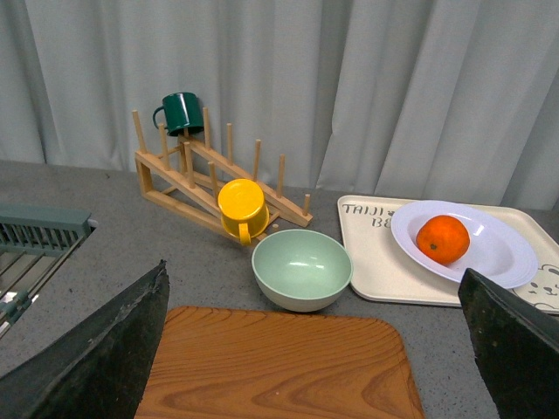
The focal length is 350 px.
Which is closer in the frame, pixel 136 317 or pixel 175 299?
pixel 136 317

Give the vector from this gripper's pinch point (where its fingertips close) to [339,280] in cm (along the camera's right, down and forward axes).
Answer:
(7.4, 7.4, 38.5)

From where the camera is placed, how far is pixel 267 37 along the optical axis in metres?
0.61

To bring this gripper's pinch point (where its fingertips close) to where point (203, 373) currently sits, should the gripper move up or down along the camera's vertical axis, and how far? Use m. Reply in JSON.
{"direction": "down", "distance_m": 0.155}

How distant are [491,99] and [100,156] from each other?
31.46 inches

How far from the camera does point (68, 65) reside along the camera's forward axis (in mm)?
657

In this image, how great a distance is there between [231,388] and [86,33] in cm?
65.6

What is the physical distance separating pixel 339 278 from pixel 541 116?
0.53m

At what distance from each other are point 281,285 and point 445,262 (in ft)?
0.87

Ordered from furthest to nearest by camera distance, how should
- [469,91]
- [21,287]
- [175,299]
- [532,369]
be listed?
1. [469,91]
2. [21,287]
3. [175,299]
4. [532,369]

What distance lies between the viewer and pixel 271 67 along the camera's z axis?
635 millimetres

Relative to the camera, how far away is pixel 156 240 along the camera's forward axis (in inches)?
23.12

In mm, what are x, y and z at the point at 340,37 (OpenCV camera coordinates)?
(108, -310, 608)

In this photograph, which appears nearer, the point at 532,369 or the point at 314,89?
the point at 532,369

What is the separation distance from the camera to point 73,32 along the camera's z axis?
626 mm

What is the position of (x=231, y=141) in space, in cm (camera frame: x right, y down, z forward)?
(-9.0, -14.0, 66.9)

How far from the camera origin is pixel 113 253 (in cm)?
55.4

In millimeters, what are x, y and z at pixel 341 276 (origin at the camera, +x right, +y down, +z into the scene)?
(87, 86, 489)

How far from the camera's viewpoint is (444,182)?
72.8 cm

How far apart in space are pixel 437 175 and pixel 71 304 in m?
0.69

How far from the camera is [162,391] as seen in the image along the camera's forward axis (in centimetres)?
35.9

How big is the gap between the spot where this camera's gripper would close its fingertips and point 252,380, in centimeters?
32.0

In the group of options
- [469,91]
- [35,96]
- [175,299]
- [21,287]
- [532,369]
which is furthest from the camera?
[35,96]

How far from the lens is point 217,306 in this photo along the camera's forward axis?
47.0 cm

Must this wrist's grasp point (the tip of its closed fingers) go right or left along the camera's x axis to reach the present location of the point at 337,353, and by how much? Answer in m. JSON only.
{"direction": "right", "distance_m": 0.059}

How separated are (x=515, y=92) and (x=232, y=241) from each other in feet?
1.85

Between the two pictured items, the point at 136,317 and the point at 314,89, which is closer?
the point at 136,317
